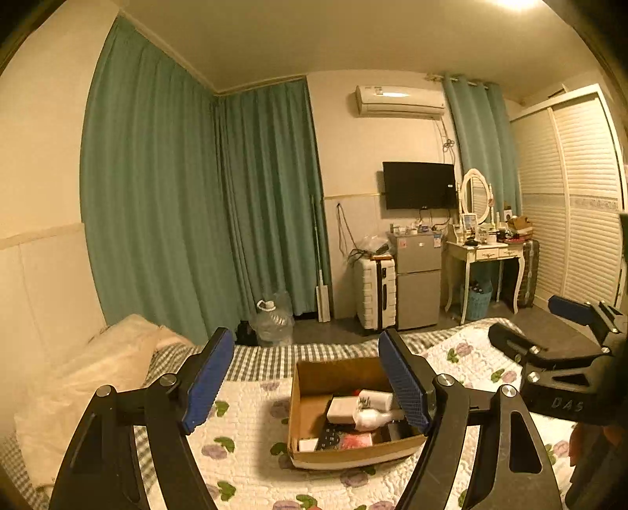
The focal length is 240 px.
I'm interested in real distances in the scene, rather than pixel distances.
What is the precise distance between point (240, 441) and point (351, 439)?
0.668 feet

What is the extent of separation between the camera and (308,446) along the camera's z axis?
33.4 cm

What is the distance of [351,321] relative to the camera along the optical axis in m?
2.222

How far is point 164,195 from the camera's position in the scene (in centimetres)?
123.8

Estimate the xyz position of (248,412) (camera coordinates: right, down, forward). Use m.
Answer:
(-0.117, 0.293, 0.423)

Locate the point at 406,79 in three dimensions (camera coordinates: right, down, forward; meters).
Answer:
(1.010, -1.911, 1.713)

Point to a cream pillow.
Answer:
(98, 372)

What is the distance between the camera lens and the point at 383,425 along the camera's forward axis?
0.356 m

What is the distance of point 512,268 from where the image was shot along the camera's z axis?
1725mm

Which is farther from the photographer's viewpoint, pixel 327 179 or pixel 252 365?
pixel 327 179

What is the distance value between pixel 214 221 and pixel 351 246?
122.8 cm

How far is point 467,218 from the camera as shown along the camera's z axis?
1.826 m

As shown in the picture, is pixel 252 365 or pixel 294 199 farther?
pixel 294 199

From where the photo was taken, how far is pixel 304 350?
62.5cm

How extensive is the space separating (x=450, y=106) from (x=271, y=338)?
277.4 centimetres

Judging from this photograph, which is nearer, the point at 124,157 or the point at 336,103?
the point at 124,157

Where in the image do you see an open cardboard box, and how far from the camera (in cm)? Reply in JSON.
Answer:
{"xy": [353, 457], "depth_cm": 26.6}

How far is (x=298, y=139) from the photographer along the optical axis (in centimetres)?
202.5

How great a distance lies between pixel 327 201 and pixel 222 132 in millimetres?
1254
